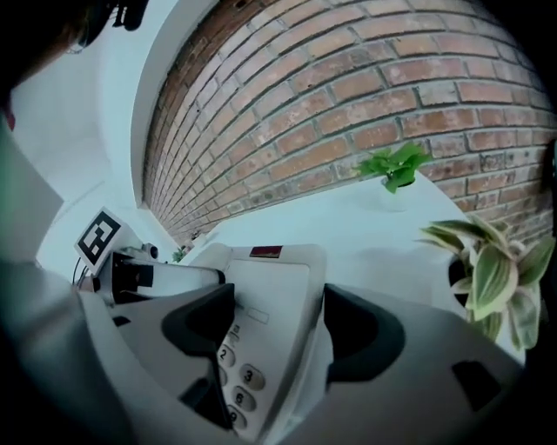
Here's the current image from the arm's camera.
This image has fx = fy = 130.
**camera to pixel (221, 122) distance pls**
~13.3 inches

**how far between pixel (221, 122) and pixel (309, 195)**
~14.1 inches

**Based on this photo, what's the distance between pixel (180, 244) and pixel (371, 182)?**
~82.4 inches

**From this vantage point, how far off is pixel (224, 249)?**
~4.9 inches

